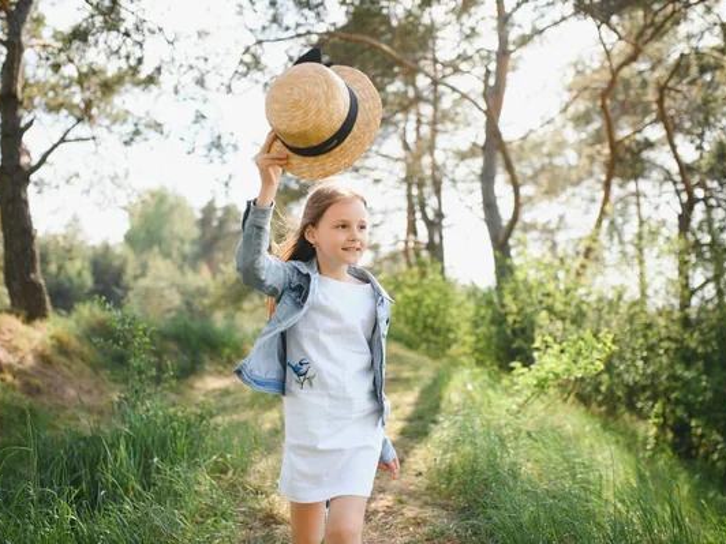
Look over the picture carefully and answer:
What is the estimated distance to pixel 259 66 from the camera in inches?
328

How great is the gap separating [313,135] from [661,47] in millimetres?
10480

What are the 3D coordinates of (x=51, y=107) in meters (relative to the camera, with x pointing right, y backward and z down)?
(-4.23, -9.07, -2.24)

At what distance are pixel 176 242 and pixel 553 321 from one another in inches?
1505

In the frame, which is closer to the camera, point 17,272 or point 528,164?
point 17,272

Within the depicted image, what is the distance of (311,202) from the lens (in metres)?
2.94

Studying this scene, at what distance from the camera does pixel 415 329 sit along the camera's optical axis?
1502cm

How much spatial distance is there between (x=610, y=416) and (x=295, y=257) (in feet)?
18.5

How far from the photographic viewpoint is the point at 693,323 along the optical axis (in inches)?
267

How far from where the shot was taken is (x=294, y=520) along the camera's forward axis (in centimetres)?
271

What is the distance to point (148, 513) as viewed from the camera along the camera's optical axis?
11.1 ft

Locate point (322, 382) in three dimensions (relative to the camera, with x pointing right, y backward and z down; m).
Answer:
(-0.16, -2.71, 0.45)

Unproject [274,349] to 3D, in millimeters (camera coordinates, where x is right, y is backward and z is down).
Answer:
(-371, -2814, 328)

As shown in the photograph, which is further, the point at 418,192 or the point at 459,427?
the point at 418,192

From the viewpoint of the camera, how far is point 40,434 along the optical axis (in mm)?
4091

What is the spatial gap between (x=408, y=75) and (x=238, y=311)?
9842 millimetres

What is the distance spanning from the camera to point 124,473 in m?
3.66

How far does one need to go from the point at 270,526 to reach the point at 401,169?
14420mm

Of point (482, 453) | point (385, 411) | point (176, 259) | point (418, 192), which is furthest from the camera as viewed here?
point (176, 259)

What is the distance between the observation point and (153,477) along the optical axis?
3750mm

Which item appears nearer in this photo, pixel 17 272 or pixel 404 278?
pixel 17 272

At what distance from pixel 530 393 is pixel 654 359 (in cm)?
174

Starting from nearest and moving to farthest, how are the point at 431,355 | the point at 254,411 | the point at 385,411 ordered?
the point at 385,411 < the point at 254,411 < the point at 431,355
